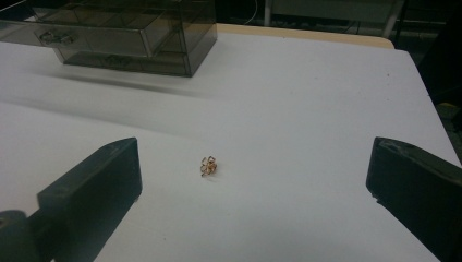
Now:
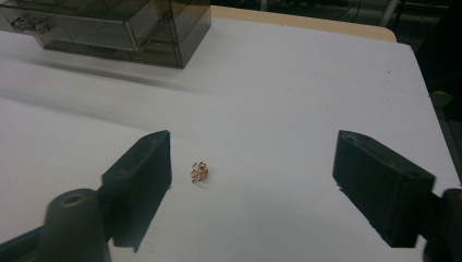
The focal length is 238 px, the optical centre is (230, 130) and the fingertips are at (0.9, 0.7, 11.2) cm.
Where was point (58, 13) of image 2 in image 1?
[80, 26]
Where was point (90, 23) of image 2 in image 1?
[109, 33]
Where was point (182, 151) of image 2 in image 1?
[192, 148]
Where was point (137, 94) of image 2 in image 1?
[149, 100]
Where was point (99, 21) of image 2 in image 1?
[117, 30]
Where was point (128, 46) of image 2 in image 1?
[142, 53]
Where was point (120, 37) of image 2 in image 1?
[135, 45]
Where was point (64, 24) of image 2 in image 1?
[86, 36]
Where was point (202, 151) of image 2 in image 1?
[210, 148]
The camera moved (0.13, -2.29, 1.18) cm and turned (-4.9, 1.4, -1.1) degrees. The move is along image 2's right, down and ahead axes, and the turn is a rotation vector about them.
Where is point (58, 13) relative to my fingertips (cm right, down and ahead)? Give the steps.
Match in image 1: (80, 26)
Lens distortion: small
Corrected for the turn = (80, 26) rotated by (4.9, -1.4, 1.1) degrees = (67, -4)
Parallax in y = -4 - 13 = -17 px
Pixels from centre = -4 - 130 = -134 px
Depth = (focal length · move down - pixels from centre · move ahead) / parallax = (238 · (-2.29) - (-134) · 1.18) / (-17) = (-545.02 - (-158.12)) / (-17) = -386.9 / (-17) = 22.8 cm
Right of the camera ≈ -16.7 cm
Down from the camera ≈ -11.3 cm
Offset = (right, down, depth) - fingertips = (-16.7, -11.3, 22.8) - (0.9, 0.7, 11.2) = (-17.6, -12.0, 11.6) cm
If I closed now, would that point be between the fingertips? no
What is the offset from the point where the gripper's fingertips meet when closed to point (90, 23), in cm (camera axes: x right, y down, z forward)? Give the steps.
Match in image 1: (109, 33)
Lens distortion: small
Corrected for the turn = (109, 33) rotated by (4.9, -1.4, 1.1) degrees = (99, 4)
Parallax in y = 4 - 23 = -19 px
Pixels from centre = 4 - 130 = -126 px
Depth = (focal length · move down - pixels from centre · move ahead) / parallax = (238 · (-2.29) - (-126) · 1.18) / (-19) = (-545.02 - (-148.68)) / (-19) = -396.34 / (-19) = 20.9 cm
Right of the camera ≈ -12.5 cm
Down from the camera ≈ -9.5 cm
Offset = (right, down, depth) - fingertips = (-12.5, -9.5, 20.9) - (0.9, 0.7, 11.2) = (-13.4, -10.2, 9.7) cm
If I closed now, would that point be between the fingertips? no
